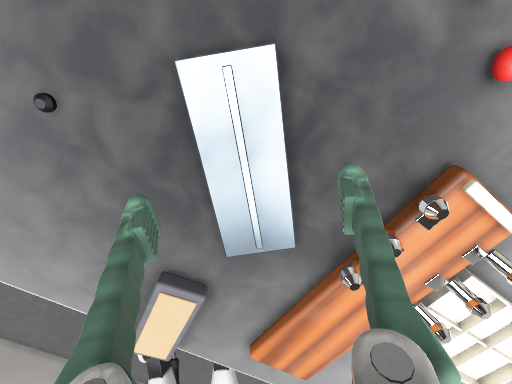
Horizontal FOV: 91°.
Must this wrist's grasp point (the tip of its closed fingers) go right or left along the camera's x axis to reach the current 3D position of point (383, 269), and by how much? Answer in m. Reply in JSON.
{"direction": "right", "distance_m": 0.052}

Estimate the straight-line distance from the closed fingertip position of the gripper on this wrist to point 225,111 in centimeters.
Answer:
8.3

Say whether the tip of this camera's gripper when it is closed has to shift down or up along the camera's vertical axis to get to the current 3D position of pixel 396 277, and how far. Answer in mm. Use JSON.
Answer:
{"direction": "down", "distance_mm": 24}

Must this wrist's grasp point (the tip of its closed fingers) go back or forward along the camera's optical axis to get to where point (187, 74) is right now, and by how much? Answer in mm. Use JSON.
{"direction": "forward", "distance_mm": 22}

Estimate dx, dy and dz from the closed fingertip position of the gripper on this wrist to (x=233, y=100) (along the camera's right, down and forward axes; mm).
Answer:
(-11, -78, 27)

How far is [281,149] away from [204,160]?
0.232 ft

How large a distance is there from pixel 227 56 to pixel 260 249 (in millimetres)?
190

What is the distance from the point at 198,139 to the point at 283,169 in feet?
0.269

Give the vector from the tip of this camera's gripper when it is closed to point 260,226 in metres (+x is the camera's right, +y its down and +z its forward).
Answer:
(0.012, 0.032, 0.089)

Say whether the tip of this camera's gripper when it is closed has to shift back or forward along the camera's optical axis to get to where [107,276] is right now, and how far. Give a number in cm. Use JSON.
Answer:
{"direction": "back", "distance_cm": 6.9}

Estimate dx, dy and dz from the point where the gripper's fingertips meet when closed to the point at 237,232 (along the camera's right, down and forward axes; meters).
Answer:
(-0.013, 0.038, 0.091)

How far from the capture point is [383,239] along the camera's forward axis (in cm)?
10.3

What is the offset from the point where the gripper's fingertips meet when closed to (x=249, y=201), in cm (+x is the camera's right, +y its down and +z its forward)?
(0.1, 0.5, 6.9)

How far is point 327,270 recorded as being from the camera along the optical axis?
0.313 meters

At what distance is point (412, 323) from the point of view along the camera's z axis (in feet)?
0.233

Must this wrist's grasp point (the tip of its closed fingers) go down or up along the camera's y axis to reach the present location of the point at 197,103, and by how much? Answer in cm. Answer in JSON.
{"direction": "up", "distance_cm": 7.8}

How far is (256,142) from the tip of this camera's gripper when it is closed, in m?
0.069

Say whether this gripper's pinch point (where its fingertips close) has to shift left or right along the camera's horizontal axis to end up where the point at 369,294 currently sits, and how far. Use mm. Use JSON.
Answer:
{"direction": "right", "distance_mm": 47}

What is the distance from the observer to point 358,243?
12.1 centimetres

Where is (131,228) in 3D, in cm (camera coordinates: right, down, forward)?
(-6.8, 2.0, 13.8)
